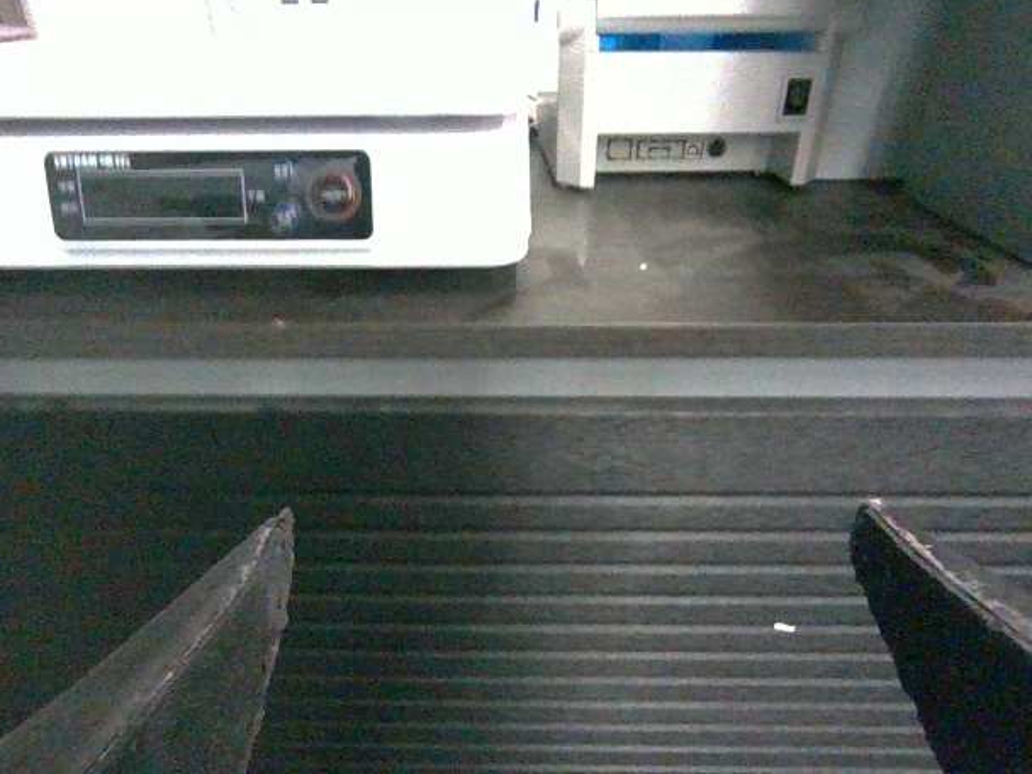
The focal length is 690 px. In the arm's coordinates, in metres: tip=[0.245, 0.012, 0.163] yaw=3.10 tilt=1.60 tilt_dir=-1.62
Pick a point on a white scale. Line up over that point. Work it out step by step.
White scale: pixel (233, 165)
Spot straight below the gripper: (549, 771)
Error right in the image ≈ -0.120 m
Error up in the image ≈ 0.205 m
Image right, in the arm's axes = (cos(yaw), sin(yaw)) = (cos(3.10), sin(3.10)) = (-0.999, 0.042)
Image up, in the arm's axes = (-sin(yaw), cos(yaw)) = (-0.042, -0.999)
Move = error right × image right + error up × image up = -0.120 × (-0.999, 0.042) + 0.205 × (-0.042, -0.999) = (0.111, -0.210) m
Goal = tip + move = (0.245, 0.012) + (0.111, -0.210) = (0.356, -0.198) m
Distance to move = √(0.111² + (-0.210)²) = 0.238 m
Already lined up (within 0.02 m)? 0.238 ≥ 0.02, so no
